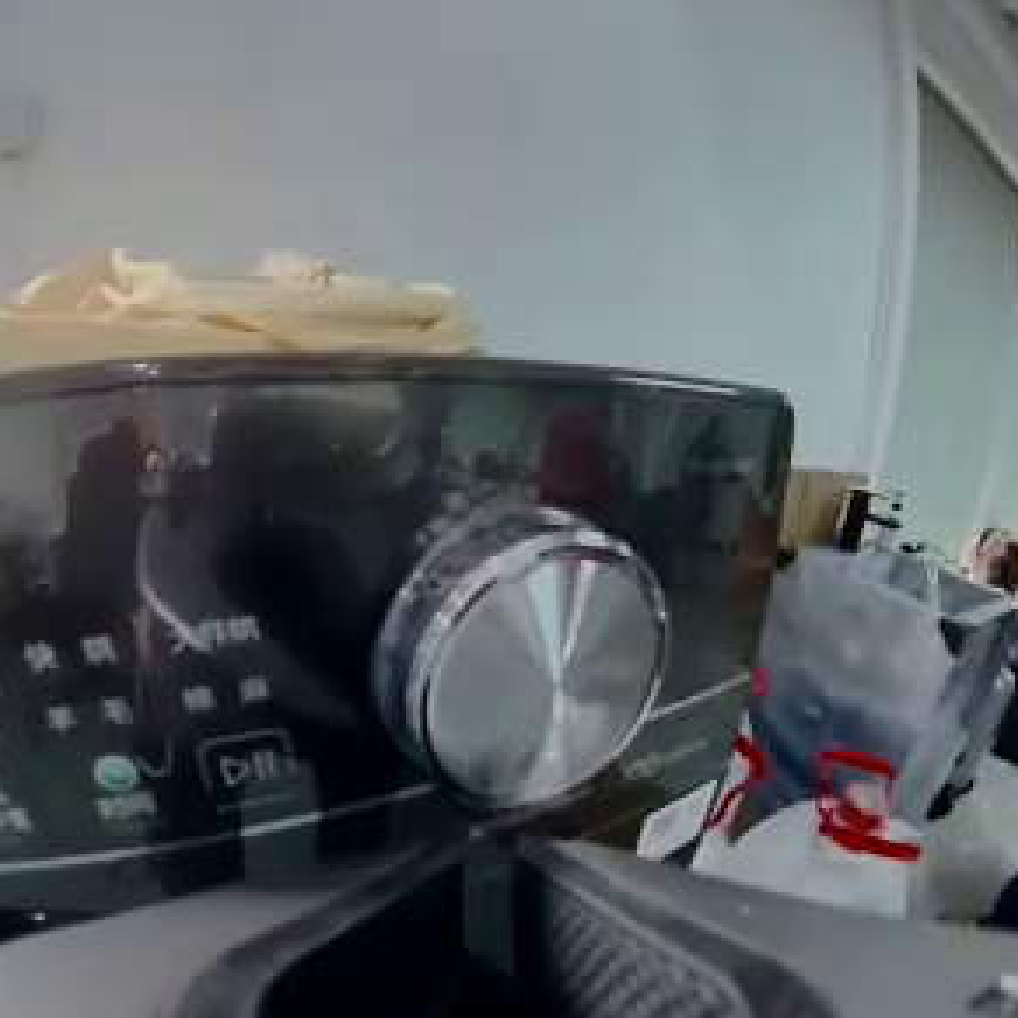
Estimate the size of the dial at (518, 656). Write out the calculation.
Actual size ≈ 6.3 cm
Edge pixels: (449, 784), (589, 526)
Size in the image = √((589 − 449)² + (784 − 526)²) = 294 px
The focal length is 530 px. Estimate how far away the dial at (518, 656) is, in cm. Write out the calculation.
Distance from the camera = focal length × actual size ÷ size in the image = 530 × 6.3 ÷ 294 = 11.4 cm
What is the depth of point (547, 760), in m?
0.114
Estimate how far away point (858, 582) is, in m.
1.076
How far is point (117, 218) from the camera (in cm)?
55.8
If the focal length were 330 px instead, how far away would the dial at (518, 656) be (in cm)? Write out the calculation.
Distance from the camera = focal length × actual size ÷ size in the image = 330 × 6.3 ÷ 294 = 7.1 cm
